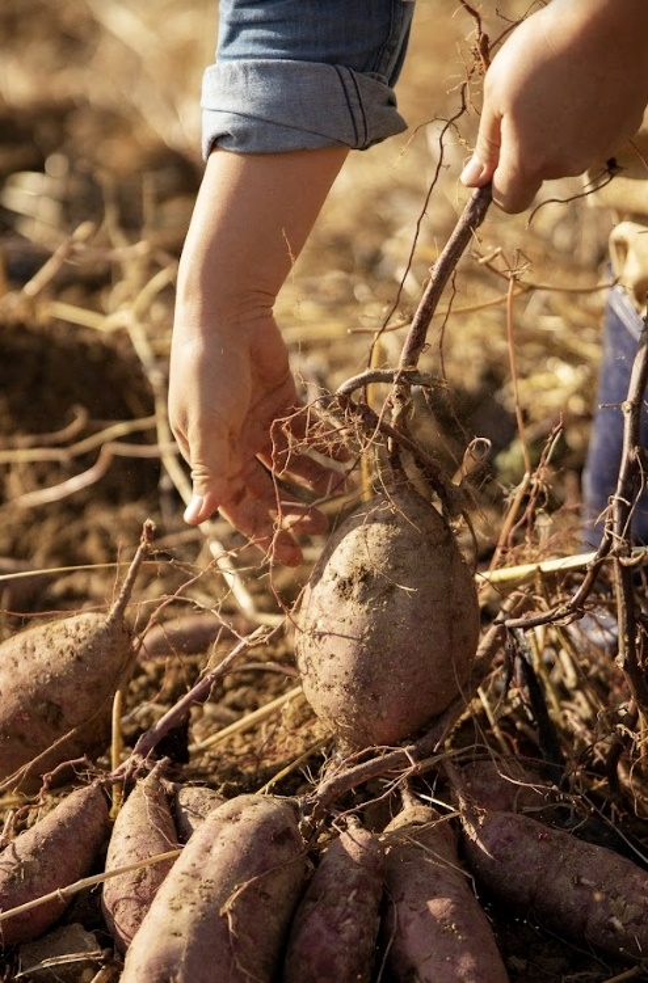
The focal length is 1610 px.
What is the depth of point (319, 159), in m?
0.86
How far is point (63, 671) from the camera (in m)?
0.88
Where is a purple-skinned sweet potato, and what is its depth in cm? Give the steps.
Pixel: (134, 848)
Edge pixels: (120, 950), (155, 771)
Apparent size = √((155 − 120)² + (950 − 771)²) = 182 px
Physical size ≈ 9.1 cm
Depth = focal length × physical size / apparent size = 1610 × 9.1 / 182 = 80.5 cm
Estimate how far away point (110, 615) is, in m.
0.89
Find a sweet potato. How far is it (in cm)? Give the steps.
Pixel: (387, 621)
Edge pixels: (366, 745), (408, 488)
Apparent size = √((408 − 366)² + (745 − 488)²) = 260 px
Physical size ≈ 13.4 cm
Depth = focal length × physical size / apparent size = 1610 × 13.4 / 260 = 83.0 cm
